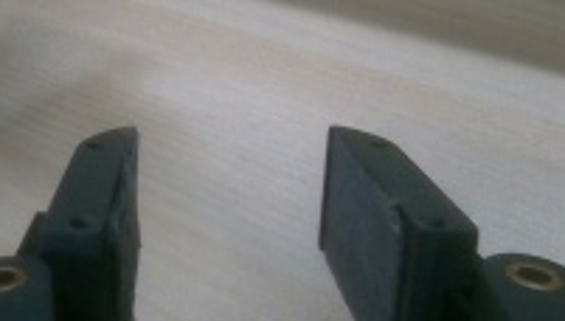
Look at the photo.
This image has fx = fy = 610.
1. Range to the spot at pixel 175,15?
Around 7.0 inches.
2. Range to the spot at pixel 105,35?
Around 7.0 inches.
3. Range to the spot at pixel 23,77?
Around 7.0 inches.
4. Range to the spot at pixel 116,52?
Around 6.9 inches.
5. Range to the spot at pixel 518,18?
Around 6.2 inches.
